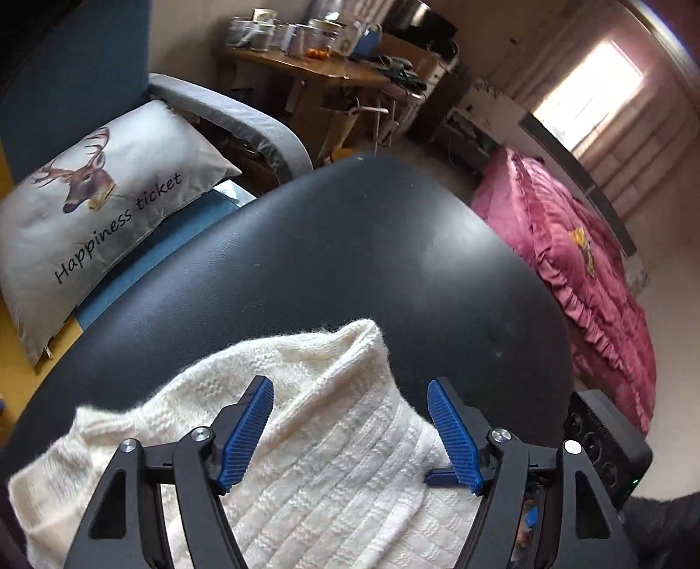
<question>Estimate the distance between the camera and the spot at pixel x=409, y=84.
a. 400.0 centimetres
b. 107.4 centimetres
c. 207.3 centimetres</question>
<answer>b.</answer>
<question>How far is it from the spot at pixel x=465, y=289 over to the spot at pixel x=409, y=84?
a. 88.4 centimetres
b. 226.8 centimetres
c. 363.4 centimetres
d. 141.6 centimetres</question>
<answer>d.</answer>
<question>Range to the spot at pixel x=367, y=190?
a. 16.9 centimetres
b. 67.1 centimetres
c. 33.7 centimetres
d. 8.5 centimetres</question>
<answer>c.</answer>
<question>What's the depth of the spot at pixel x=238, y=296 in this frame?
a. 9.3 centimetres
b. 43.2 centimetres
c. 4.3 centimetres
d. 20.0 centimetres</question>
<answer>d.</answer>
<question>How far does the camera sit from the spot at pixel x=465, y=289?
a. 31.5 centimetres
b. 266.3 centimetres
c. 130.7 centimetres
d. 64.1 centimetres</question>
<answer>a.</answer>
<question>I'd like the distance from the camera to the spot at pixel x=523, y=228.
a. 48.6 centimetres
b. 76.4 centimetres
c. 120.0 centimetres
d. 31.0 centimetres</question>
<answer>b.</answer>
